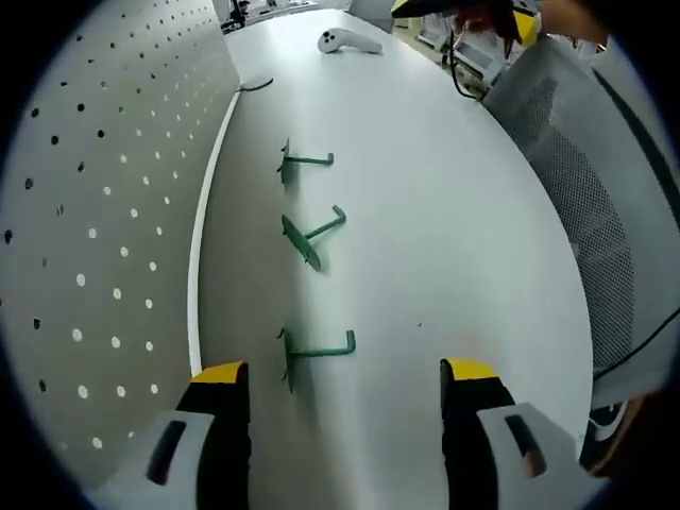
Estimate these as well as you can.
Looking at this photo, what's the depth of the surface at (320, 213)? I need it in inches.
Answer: Somewhere near 6.5 in.
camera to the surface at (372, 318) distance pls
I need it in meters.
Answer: The surface at (372, 318) sits about 0.137 m away.
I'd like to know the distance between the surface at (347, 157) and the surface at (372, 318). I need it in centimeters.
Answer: It's about 13.6 cm.
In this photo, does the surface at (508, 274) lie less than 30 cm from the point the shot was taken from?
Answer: yes
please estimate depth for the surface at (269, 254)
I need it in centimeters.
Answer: Close to 15.6 cm.
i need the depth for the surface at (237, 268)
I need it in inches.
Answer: The depth is 6.1 in.
